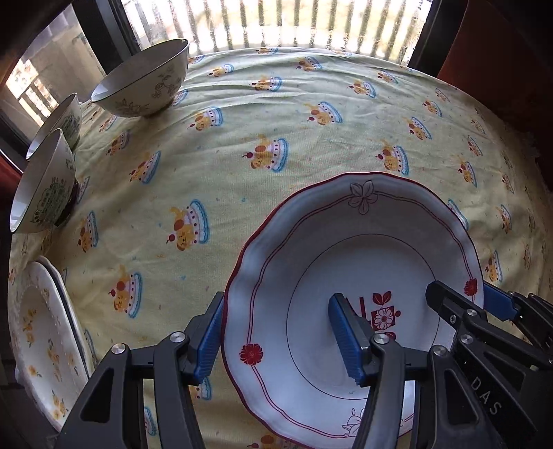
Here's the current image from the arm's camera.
**Tell me which of the spot at x=251, y=336 and the spot at x=231, y=122 is more distant from the lens.**
The spot at x=231, y=122

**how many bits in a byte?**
8 bits

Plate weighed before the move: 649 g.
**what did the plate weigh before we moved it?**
649 g

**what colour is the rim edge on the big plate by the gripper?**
The rim edge is dark red.

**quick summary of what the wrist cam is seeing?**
A black and blue gripper is over a big white plate with red trim on a patterned tablecloth, with bowls and more plates along the left side.

**Tell me how far into the scene the spot at x=279, y=156 sits, measured from the camera.**
Roughly 16.5 cm

**Could you estimate how far the white scalloped plate at x=363, y=249 is from the camera?**
Roughly 12.8 cm

**How far does the spot at x=410, y=334 lie from the point of view of this shot?**
Roughly 11.4 cm

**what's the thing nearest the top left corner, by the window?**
It's a bowl with a floral pattern on the outside.

